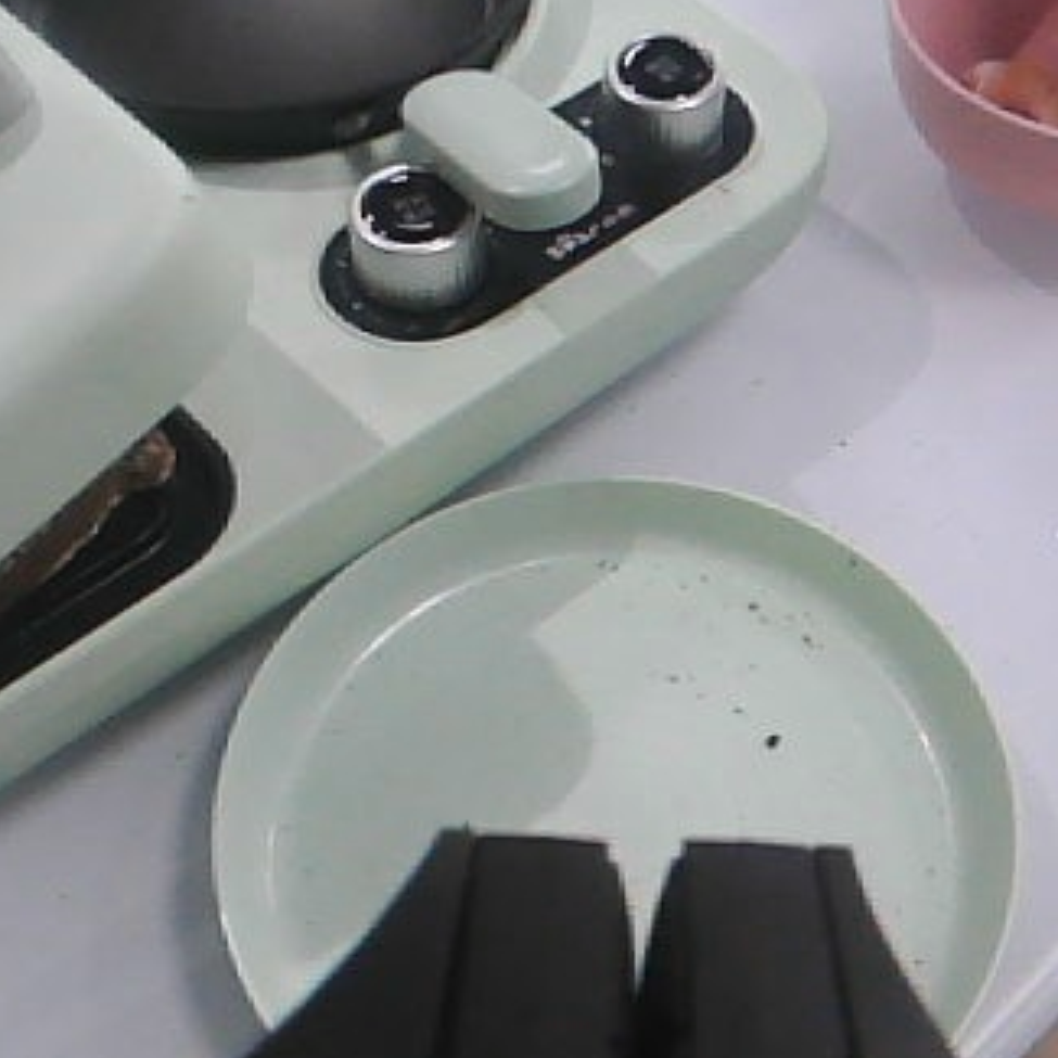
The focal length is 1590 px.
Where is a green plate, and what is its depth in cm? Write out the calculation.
Pixel: (639, 665)
Edge pixels: (230, 746), (1005, 764)
Size in the image = √((1005 - 230)² + (764 - 746)²) = 775 px
Real size ≈ 18.1 cm
Distance from the camera = focal length × real size / size in the image = 1590 × 18.1 / 775 = 37.1 cm
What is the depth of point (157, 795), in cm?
38.4
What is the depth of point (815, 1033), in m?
0.090
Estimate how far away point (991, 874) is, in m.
0.367
